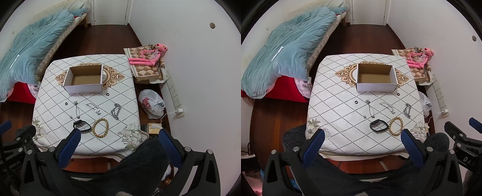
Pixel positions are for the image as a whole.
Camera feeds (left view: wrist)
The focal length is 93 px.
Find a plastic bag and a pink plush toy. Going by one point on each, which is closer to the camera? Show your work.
Plastic bag: pixel (151, 105), depth ≈ 72.7 cm
Pink plush toy: pixel (151, 57), depth ≈ 81.8 cm
Compare the depths: 72.7 < 81.8
Answer: plastic bag
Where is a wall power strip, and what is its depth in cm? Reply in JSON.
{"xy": [174, 93], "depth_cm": 68.6}
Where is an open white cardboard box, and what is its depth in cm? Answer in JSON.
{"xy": [84, 88], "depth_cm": 39.0}
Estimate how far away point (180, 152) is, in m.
0.06
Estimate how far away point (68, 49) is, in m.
1.22
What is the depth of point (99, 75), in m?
0.47
